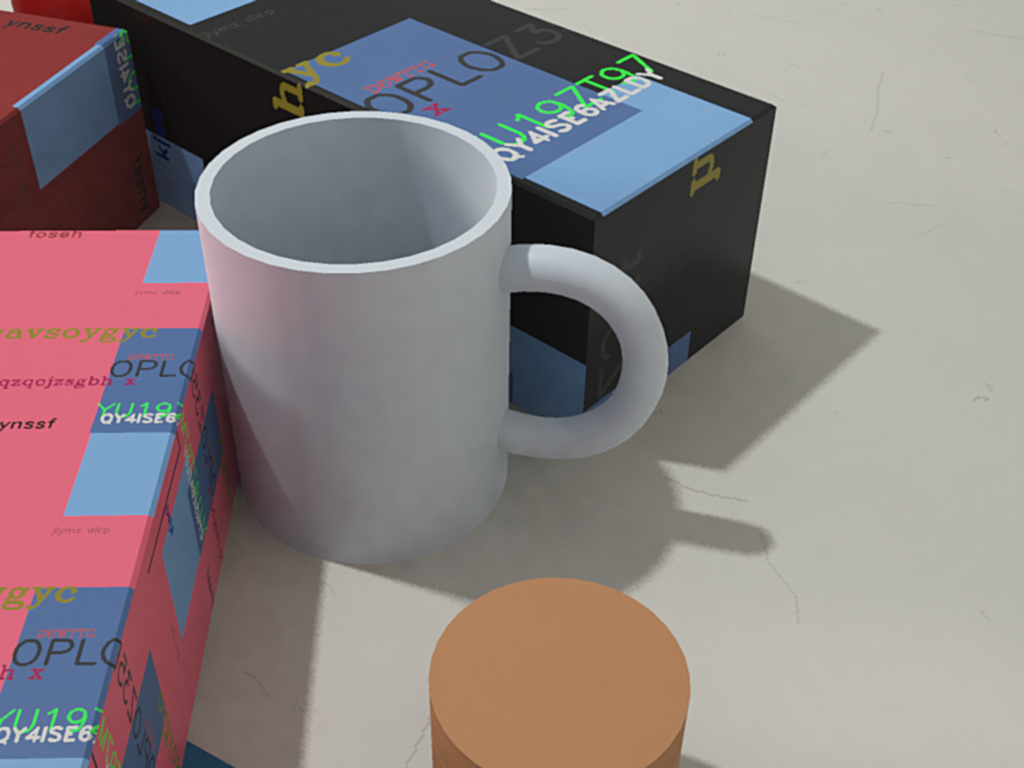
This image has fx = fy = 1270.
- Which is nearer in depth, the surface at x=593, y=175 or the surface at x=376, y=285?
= surface at x=376, y=285
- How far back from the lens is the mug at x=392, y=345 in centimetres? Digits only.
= 25.5
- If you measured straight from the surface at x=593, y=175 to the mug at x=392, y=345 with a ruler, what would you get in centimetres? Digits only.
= 7.4
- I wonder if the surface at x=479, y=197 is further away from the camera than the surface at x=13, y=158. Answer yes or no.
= no
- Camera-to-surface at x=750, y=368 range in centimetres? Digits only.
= 35.3
